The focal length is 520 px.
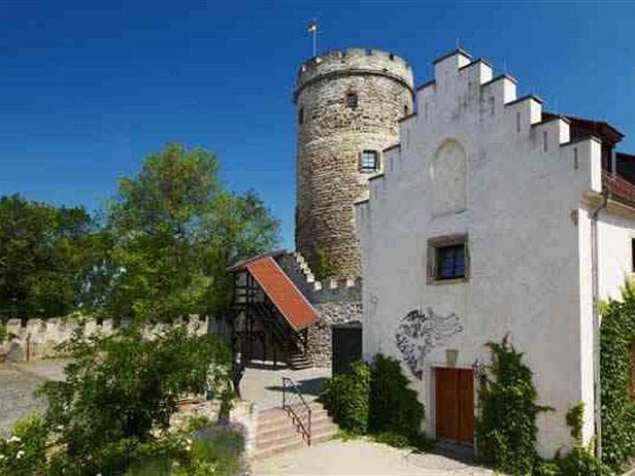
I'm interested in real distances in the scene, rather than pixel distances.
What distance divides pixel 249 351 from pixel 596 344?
2171 cm

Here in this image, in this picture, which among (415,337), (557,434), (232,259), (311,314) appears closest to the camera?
(557,434)

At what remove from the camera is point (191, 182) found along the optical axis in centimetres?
3824

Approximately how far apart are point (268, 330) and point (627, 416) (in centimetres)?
1887

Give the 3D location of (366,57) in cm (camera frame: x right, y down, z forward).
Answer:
(303, -1105, 3162)

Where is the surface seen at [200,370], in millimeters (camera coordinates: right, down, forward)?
(-2451, 2804, 11272)

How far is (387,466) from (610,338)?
5888 mm

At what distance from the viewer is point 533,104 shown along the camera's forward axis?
1168 cm

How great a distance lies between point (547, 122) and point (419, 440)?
28.4 ft

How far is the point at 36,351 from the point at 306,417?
79.3ft

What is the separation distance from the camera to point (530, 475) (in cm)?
1110

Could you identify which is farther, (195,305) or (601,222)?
(195,305)

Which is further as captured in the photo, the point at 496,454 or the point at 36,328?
the point at 36,328

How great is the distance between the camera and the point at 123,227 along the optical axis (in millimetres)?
37360

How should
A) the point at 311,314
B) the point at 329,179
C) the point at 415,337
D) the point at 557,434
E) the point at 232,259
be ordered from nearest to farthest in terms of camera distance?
the point at 557,434, the point at 415,337, the point at 311,314, the point at 329,179, the point at 232,259

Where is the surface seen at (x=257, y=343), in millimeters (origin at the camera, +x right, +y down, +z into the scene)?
(-3328, 5937, 29655)

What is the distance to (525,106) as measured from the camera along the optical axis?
1174 centimetres

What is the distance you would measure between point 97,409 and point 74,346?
4.32ft

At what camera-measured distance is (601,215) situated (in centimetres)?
1133

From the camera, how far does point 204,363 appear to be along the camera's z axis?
450 inches

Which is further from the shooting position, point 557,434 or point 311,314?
point 311,314

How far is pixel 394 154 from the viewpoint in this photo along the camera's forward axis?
50.0ft

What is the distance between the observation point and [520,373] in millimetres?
11480
